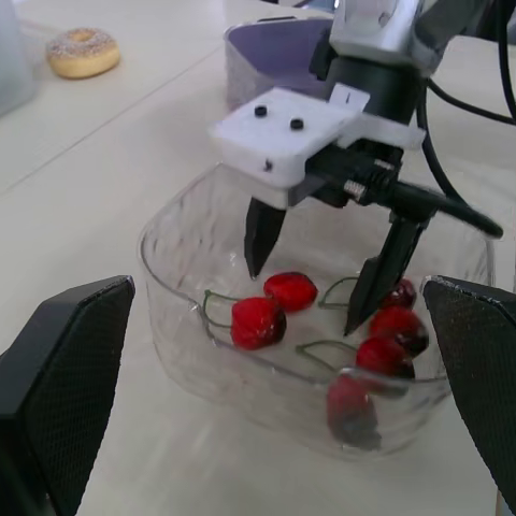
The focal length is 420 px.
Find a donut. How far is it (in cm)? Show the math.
Location: (83, 53)
Opposite edges: (50, 63), (115, 42)
Apparent size = sqrt((115 - 50)**2 + (63 - 42)**2) = 68 px
Actual size ~ 8.3 cm
Distance = focal length * actual size / apparent size = 420 * 8.3 / 68 = 51.3 cm
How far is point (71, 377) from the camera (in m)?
0.066
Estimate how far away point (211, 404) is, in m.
0.220
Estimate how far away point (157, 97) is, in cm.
46.9
